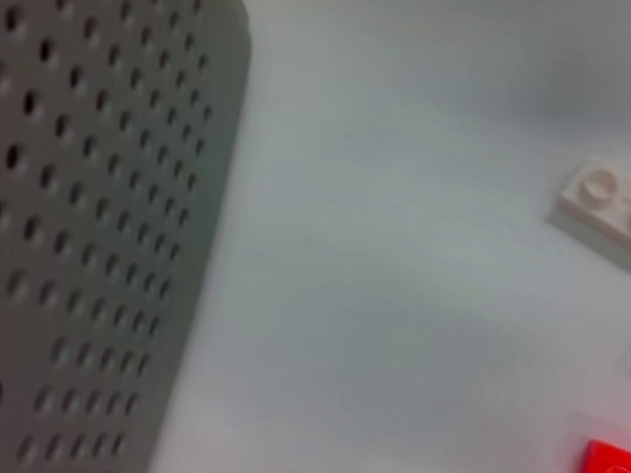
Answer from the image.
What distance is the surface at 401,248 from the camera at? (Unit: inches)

8.6 inches

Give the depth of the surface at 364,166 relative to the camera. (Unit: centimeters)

22.8 centimeters

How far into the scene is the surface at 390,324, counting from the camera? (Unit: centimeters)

21.3 centimeters

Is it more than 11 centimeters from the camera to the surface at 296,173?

yes

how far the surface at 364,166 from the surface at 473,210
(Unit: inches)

1.5 inches

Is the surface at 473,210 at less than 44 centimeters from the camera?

yes

